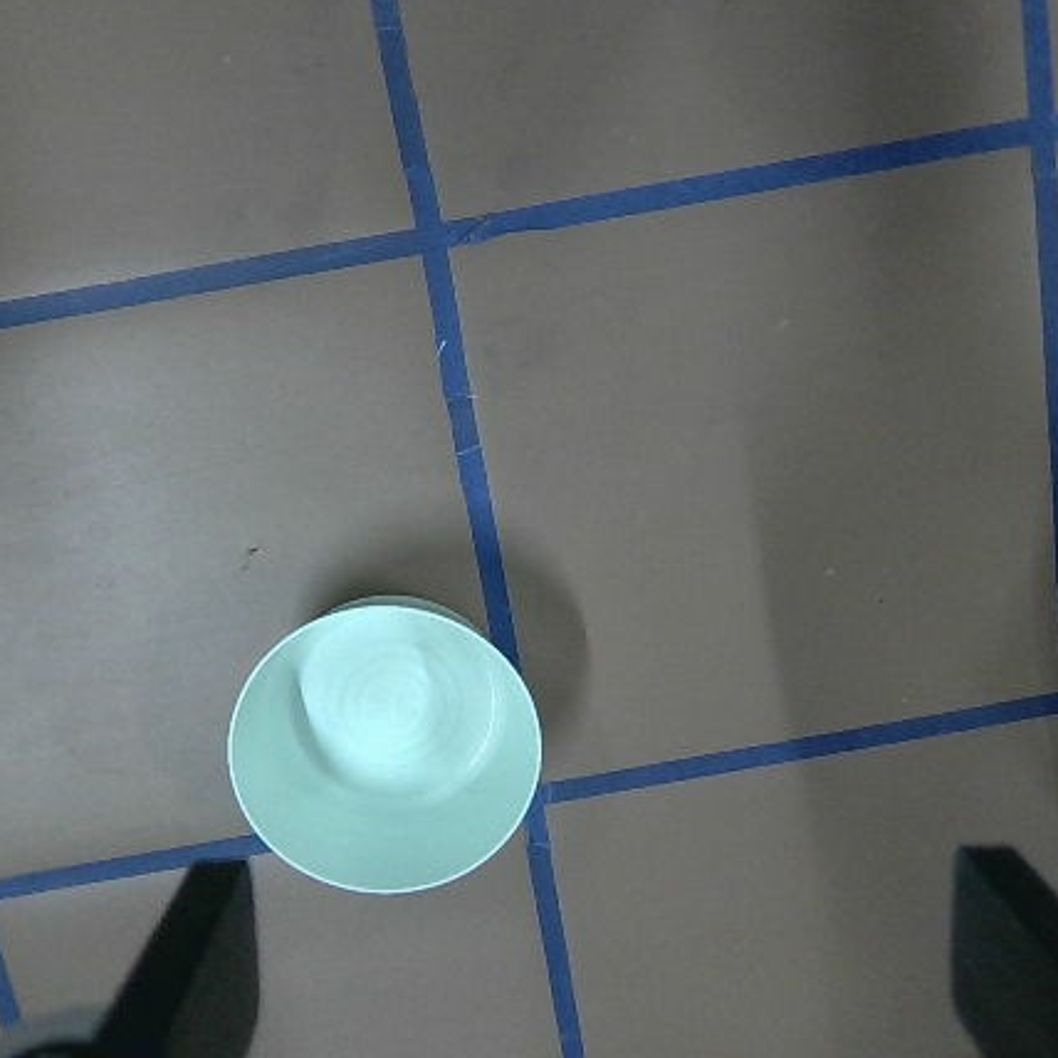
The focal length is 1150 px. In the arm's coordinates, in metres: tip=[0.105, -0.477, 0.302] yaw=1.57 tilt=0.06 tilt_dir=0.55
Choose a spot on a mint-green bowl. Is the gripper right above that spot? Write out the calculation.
Mint-green bowl: pixel (384, 740)
Where the gripper would land: (518, 487)
Offset right in the image ≈ -0.059 m
Offset up in the image ≈ -0.107 m
Image right, in the arm's axes = (cos(yaw), sin(yaw)) = (cos(1.57), sin(1.57)) = (0.001, 1.000)
Image up, in the arm's axes = (-sin(yaw), cos(yaw)) = (-1.000, 0.001)
Move = offset right × image right + offset up × image up = -0.059 × (0.001, 1.000) + (-0.107) × (-1.000, 0.001) = (0.107, -0.059) m
Target = tip + move = (0.105, -0.477) + (0.107, -0.059) = (0.212, -0.536) m
Distance to move = √(0.107² + (-0.059)²) = 0.122 m
Lined up (within 0.02 m)? 0.122 ≥ 0.02, so no
